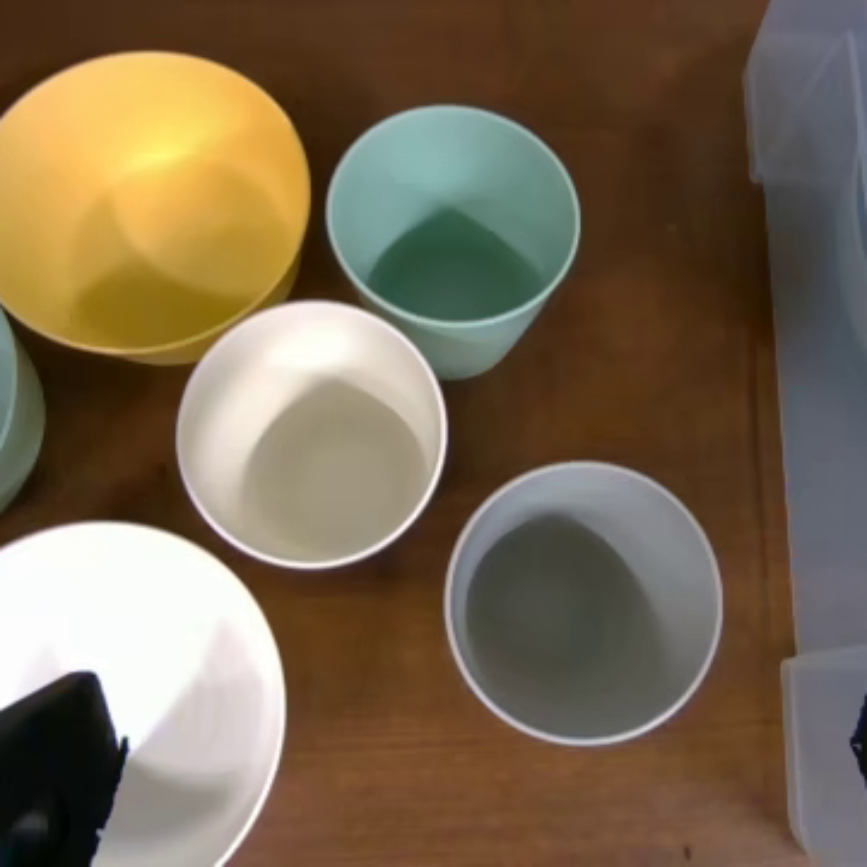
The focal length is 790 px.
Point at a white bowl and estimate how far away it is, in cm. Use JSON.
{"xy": [85, 612], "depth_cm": 27.1}
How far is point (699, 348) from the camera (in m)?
0.326
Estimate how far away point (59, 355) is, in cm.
30.8
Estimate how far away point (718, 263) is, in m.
0.337
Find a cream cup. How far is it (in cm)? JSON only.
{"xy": [314, 434], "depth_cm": 30.0}
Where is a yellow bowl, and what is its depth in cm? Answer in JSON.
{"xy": [138, 198], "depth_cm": 32.3}
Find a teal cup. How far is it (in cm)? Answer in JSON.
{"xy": [453, 237], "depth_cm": 31.1}
